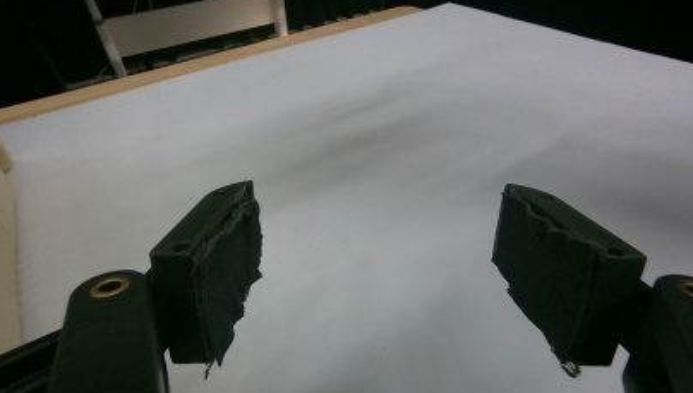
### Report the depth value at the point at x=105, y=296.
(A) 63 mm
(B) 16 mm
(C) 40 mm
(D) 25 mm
(A) 63 mm

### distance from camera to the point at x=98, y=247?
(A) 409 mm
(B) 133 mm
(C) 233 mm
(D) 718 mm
(C) 233 mm

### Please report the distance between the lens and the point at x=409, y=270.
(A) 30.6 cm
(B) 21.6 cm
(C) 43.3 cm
(B) 21.6 cm

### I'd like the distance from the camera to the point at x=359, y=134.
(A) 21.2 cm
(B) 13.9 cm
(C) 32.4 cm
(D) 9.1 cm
(C) 32.4 cm

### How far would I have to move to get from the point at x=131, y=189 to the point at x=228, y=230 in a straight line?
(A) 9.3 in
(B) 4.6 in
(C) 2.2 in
(A) 9.3 in

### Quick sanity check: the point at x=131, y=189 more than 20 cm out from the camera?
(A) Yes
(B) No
(A) Yes

